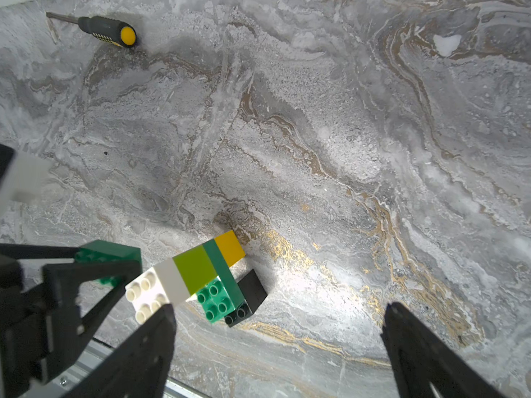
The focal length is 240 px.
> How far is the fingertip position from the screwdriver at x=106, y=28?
roughly 366 mm
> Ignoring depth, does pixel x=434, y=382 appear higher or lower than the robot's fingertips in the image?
lower
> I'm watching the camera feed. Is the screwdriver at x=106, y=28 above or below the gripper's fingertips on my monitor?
above
